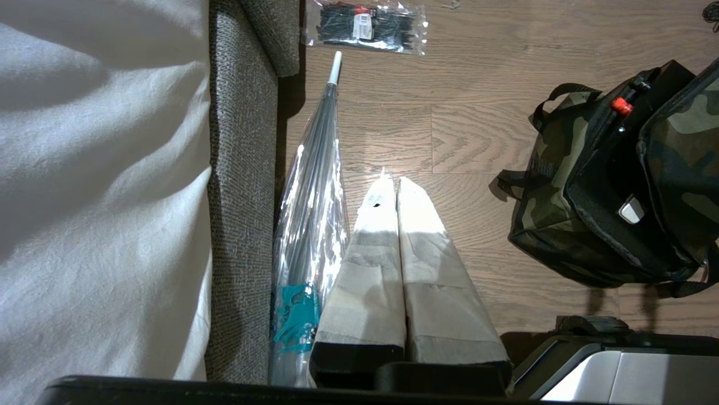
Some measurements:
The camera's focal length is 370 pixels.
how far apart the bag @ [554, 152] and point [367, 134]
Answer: approximately 12.2 inches
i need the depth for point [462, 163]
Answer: approximately 26.0 inches
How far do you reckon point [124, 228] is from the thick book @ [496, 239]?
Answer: not in this picture
